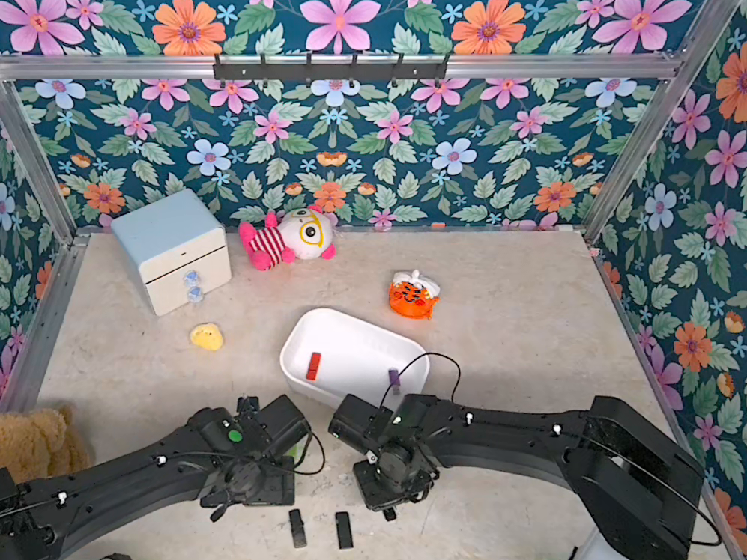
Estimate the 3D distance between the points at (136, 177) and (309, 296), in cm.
44.1
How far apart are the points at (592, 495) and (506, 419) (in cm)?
11.1
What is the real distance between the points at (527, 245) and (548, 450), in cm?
80.8
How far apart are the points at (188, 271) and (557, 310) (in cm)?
73.4
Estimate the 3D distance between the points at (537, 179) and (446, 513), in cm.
71.6
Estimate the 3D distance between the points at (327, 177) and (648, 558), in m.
0.861
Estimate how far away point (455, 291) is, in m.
1.126
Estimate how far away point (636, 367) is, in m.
1.020
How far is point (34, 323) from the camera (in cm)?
113.4
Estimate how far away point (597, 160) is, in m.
1.132
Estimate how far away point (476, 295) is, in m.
1.121
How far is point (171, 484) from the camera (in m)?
0.521
